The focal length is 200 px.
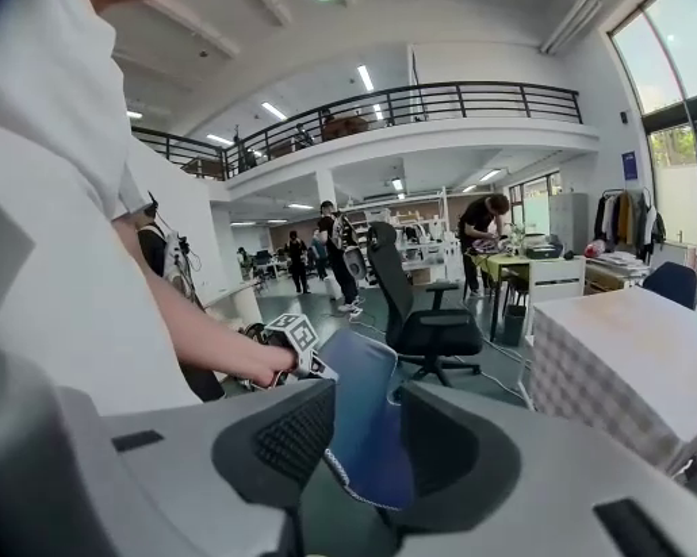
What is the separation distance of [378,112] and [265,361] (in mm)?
4433

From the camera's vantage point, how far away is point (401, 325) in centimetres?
111.0

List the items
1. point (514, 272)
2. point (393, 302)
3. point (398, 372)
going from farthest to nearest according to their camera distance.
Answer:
point (514, 272), point (398, 372), point (393, 302)

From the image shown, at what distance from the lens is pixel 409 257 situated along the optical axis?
3.880 m

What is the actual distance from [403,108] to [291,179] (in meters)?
2.557

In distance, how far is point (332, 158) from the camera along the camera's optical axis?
134.41 inches

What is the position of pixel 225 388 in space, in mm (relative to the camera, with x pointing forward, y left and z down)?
(1594, 1134, 979)

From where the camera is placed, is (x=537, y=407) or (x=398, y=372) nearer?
(x=537, y=407)

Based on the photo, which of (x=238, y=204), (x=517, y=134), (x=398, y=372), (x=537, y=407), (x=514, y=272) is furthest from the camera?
(x=238, y=204)

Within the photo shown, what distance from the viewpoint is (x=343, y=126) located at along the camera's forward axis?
12.177ft

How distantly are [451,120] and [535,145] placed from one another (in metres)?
1.635

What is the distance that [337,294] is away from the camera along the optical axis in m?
3.652

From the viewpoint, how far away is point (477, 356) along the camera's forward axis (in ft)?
4.712

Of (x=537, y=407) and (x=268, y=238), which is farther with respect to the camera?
(x=268, y=238)

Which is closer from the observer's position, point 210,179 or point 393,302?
point 393,302

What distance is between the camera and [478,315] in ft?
6.898

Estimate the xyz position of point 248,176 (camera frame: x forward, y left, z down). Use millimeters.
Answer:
(4101, 2241, -2242)

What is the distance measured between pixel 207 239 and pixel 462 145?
403.5 centimetres

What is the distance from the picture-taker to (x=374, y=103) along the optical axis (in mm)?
3166

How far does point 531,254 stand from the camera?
1300 millimetres

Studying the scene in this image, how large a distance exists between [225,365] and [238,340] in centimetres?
5.2

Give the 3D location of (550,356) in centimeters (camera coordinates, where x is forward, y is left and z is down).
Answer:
(48.4, -69.3, 27.1)

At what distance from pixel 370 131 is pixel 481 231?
7.924 feet
